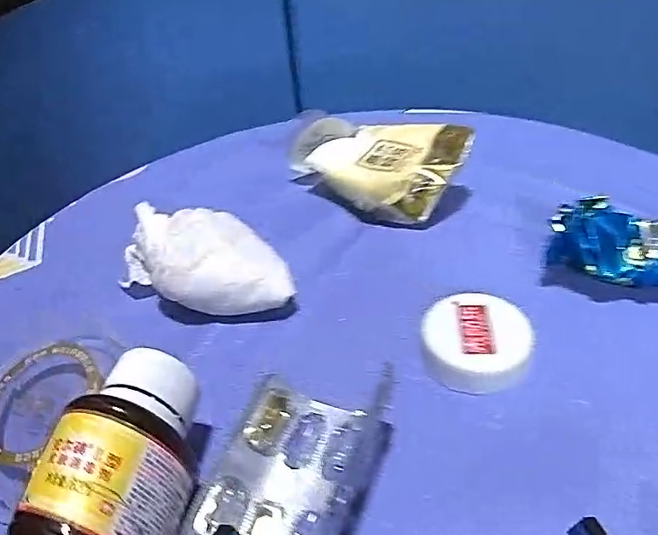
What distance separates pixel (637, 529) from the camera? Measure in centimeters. 11.9 centimeters.
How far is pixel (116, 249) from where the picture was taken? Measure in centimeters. 26.2 centimeters.
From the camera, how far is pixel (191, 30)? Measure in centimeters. 37.2 centimeters.
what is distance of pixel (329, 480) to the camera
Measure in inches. 5.5 inches.
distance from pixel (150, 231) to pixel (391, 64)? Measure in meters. 0.265 meters.
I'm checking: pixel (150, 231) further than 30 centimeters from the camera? No.
